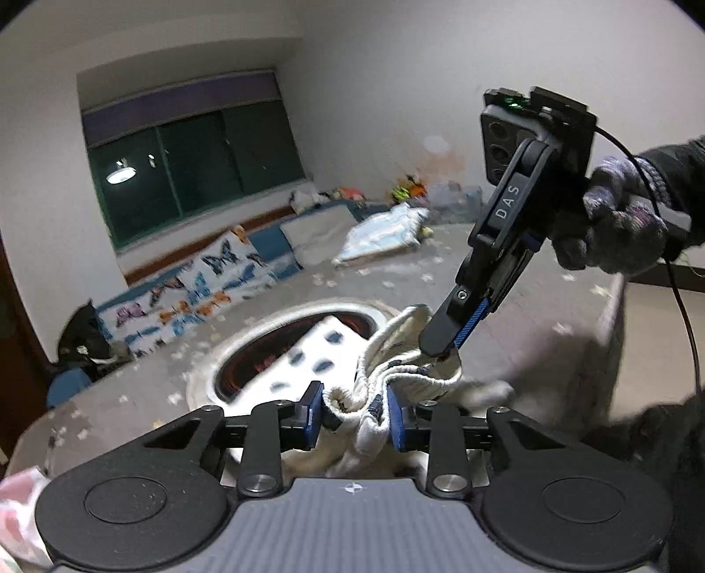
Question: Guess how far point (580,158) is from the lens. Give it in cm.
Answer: 16.0 cm

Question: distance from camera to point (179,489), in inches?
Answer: 2.1 in

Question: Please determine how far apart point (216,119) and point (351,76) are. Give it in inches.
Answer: 53.1 in

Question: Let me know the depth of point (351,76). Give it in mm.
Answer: 2172 mm

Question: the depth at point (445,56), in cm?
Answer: 158.6 cm

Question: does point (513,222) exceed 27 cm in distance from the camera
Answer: no

